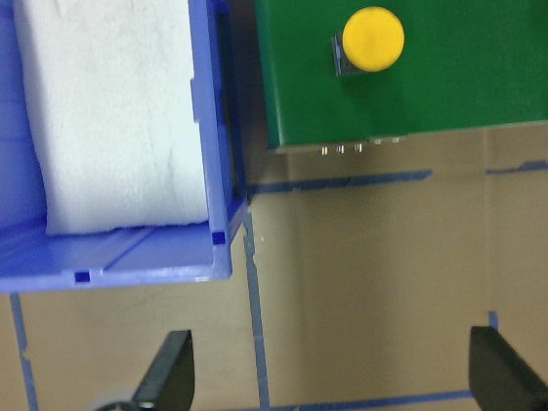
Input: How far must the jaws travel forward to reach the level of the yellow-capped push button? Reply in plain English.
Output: 17.8 centimeters.
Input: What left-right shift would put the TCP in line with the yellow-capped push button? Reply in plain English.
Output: Best guess: 4.5 centimeters to the right.
